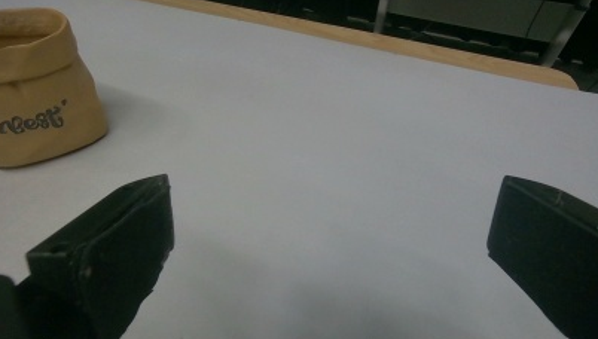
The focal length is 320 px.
Is it more than 90 centimetres from the camera to point column 286, row 58? Answer yes or no.
no
Estimate the distance between the camera and the bag at pixel column 39, row 86.
18.8 centimetres
Can you tell how far point column 342, row 149 is from the camera?
24.1 centimetres
If you measured from the camera, how much farther would point column 464, row 8 be than point column 3, row 23?
124.8 centimetres
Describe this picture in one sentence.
A mostly bare white table with a wooden edge is seen between two dark gripper fingers, with a tan folded-top bag at the left.
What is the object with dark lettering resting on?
The white tabletop
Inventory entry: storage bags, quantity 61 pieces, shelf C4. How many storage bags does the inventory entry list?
61 pieces
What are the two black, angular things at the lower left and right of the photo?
They look like the fingers of the gripper.
